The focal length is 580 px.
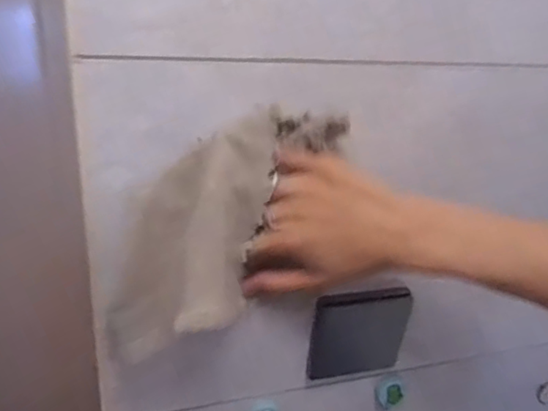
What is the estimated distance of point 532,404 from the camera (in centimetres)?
64.5

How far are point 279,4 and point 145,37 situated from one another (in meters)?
0.083

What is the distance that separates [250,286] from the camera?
426 millimetres

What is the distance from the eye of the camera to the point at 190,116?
0.370 m

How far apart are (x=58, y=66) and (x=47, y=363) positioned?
219 mm

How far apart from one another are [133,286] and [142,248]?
0.027m

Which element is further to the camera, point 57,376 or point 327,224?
point 57,376

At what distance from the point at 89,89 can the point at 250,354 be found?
10.04 inches

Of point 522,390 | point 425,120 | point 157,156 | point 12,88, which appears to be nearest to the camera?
point 12,88

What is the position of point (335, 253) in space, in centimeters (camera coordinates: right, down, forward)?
(4.3, 3.3, 39.5)

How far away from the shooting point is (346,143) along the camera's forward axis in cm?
40.1

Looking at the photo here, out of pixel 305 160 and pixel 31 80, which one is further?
pixel 305 160

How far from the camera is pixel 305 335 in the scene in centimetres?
49.7

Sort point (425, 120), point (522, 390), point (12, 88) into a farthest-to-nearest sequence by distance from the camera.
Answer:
point (522, 390) → point (425, 120) → point (12, 88)

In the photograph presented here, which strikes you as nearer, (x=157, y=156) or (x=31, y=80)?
(x=31, y=80)

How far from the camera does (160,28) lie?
1.120ft

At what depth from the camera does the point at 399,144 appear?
412 millimetres

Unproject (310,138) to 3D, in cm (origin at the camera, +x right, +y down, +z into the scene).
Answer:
(2.4, -4.5, 38.3)

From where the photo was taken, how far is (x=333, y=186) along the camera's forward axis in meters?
0.391

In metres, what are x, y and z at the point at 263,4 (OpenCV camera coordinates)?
(-0.006, -0.122, 0.351)

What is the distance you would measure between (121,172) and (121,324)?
10.6 cm

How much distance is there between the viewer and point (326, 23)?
0.366m

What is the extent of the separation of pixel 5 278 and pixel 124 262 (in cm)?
7.9
